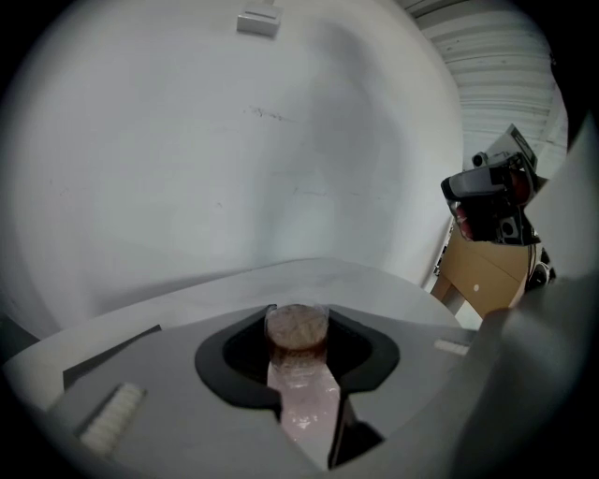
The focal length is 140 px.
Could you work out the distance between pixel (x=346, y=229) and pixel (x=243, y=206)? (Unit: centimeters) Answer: It's about 29.0 cm.
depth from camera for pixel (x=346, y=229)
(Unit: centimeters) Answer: I'd say 40.7 cm.
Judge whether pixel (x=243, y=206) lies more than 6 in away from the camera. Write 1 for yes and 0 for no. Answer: 1
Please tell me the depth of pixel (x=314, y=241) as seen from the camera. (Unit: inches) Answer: Close to 14.7 in.
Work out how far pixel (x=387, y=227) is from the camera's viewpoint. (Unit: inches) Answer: Roughly 19.6 in.
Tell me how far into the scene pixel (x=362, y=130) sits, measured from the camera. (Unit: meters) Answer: Estimated at 0.313 m.
